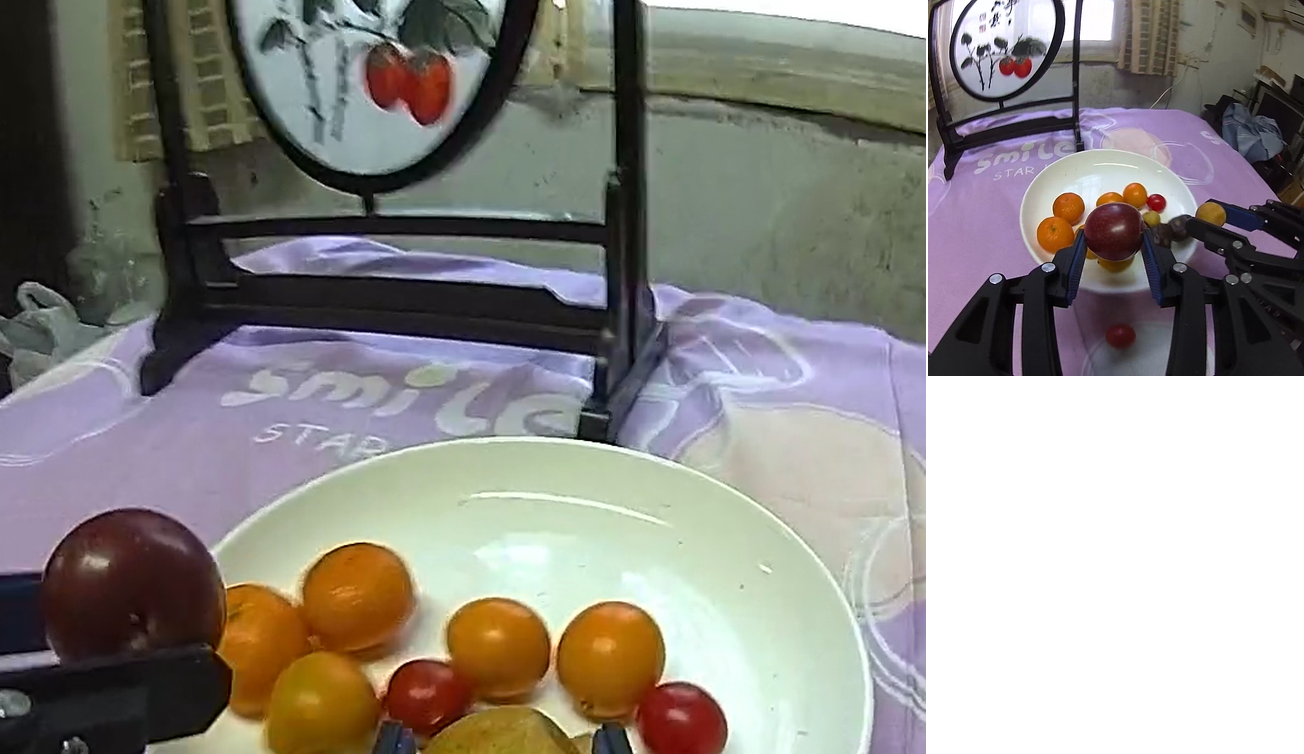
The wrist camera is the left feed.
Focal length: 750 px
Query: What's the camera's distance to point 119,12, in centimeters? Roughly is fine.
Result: Measured from the camera, point 119,12 is 105 cm away.
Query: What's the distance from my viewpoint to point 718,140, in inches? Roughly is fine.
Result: Along the camera's viewing axis, point 718,140 is 38 in out.
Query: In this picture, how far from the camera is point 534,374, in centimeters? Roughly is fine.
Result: From the lens, point 534,374 is about 48 cm away.
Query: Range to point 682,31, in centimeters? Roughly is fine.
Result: The range from the camera to point 682,31 is 96 cm.
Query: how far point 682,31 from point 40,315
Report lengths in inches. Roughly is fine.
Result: Between point 682,31 and point 40,315, the distance is 43 in.
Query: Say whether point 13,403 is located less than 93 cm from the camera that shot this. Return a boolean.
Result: True
